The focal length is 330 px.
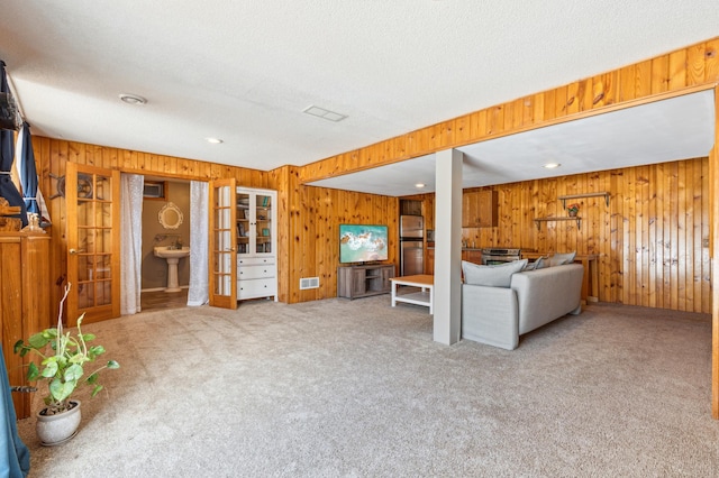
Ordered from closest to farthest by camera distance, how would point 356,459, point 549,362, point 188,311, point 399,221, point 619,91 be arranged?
point 356,459
point 619,91
point 549,362
point 188,311
point 399,221

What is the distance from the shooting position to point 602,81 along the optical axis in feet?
7.89

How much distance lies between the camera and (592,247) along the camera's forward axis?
18.2 ft

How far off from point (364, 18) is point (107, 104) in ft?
8.44

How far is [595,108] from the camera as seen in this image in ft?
7.98

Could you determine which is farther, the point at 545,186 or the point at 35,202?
the point at 545,186

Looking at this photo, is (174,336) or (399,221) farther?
(399,221)

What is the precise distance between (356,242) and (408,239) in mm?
1562

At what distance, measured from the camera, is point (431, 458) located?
1.59 m

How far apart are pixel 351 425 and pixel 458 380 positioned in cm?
97

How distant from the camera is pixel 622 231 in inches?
206

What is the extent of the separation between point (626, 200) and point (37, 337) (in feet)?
22.6

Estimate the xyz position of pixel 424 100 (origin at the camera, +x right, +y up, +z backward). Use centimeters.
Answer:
(56, 119, -285)

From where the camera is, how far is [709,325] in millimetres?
3832

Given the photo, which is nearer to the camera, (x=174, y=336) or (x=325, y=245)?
(x=174, y=336)

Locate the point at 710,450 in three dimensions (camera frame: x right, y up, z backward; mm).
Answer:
(1738, -1048, -1644)

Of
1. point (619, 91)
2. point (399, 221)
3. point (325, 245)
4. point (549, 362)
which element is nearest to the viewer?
point (619, 91)

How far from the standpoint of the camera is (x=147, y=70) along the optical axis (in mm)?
2328

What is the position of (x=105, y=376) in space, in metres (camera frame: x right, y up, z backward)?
(-1.93, -1.04, -2.52)

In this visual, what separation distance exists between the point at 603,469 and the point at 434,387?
1.01 meters

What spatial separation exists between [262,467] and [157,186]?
6708 mm

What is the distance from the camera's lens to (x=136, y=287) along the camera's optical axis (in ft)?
15.6

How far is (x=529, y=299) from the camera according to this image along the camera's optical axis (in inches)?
126
